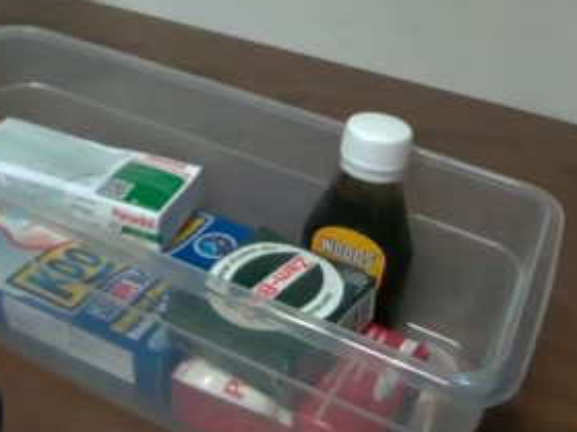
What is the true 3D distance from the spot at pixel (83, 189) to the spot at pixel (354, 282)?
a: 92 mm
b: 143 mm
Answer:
b
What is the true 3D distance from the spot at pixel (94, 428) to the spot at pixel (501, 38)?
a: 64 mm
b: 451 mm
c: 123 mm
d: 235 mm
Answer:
b
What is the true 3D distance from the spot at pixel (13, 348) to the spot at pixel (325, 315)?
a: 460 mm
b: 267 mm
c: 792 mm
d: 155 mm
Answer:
d
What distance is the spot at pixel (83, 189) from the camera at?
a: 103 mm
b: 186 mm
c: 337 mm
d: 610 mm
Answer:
c
